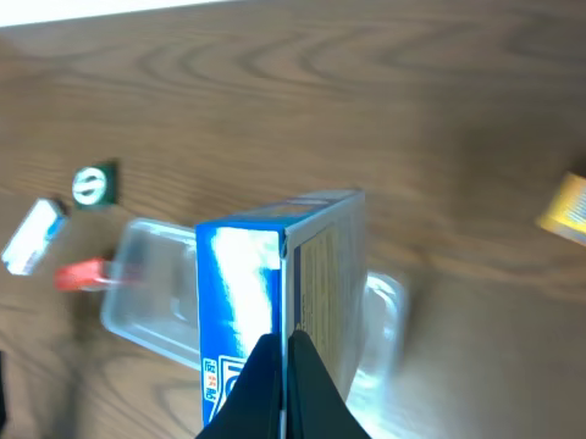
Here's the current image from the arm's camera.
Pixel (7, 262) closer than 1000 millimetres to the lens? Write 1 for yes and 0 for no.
1
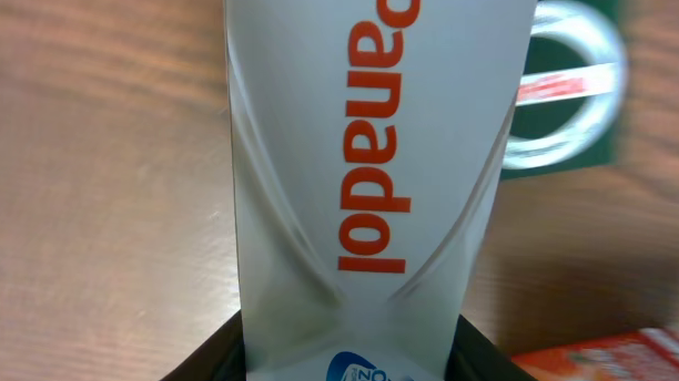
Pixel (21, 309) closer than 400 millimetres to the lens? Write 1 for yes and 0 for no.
1
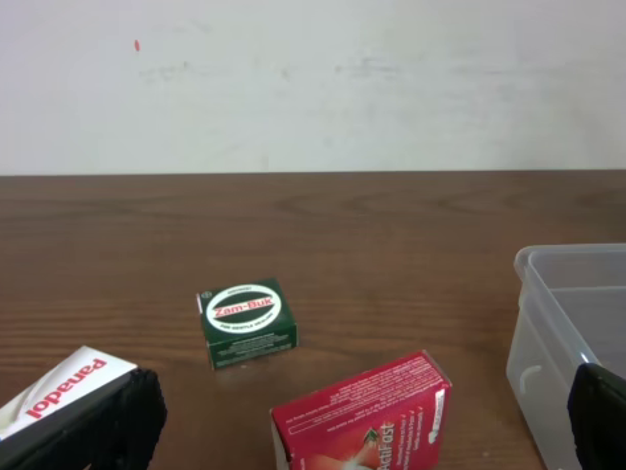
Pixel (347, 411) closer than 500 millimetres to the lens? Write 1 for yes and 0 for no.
1
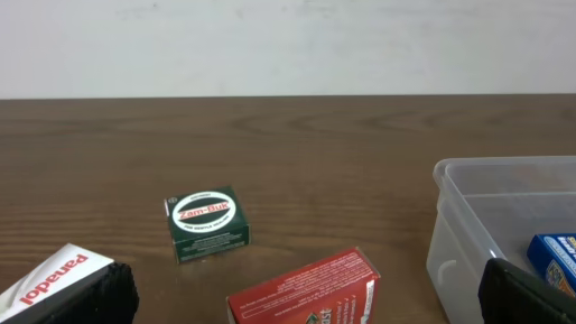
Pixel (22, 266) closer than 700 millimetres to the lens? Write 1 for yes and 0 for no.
1
